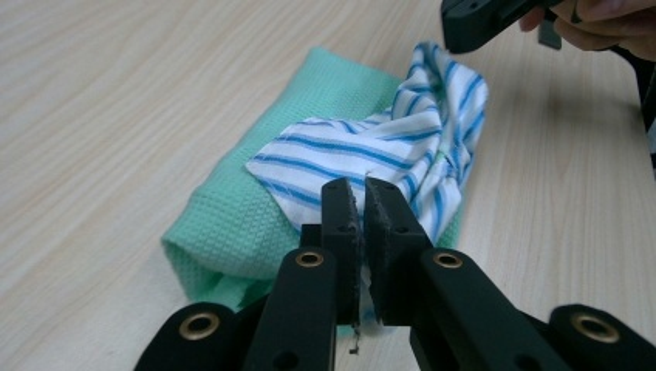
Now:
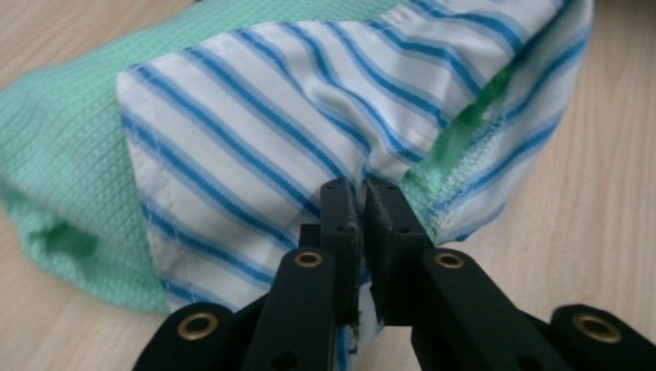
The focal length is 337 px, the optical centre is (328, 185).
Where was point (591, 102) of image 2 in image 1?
[547, 186]
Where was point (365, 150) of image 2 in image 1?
hidden
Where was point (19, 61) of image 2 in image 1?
[145, 126]
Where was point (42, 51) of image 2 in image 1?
[161, 121]
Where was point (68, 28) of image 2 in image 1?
[179, 106]
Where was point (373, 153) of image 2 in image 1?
hidden
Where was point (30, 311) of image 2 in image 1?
[156, 305]
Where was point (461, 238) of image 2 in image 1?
hidden
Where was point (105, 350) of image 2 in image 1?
hidden
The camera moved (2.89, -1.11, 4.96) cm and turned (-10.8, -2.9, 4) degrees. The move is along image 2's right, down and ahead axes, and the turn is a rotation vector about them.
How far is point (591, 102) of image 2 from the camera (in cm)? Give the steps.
Match in image 1: (547, 186)
Lens distortion: small
With the camera's turn undone = (547, 186) rotated by (10.8, 2.9, -4) degrees = (575, 104)
Disparity in x = 575 - 591 = -16 px
Pixels from centre = 575 - 328 = 247 px
Depth = (focal length * move right - pixels from centre * move ahead) / disparity = (337 * 2.89 - 247 * 4.96) / (-16) = (973.93 - 1225.12) / (-16) = -251.19 / (-16) = 15.7 cm
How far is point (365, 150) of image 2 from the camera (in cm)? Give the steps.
Match in image 1: hidden, so can't triangulate
Estimated depth ~ 9.7 cm
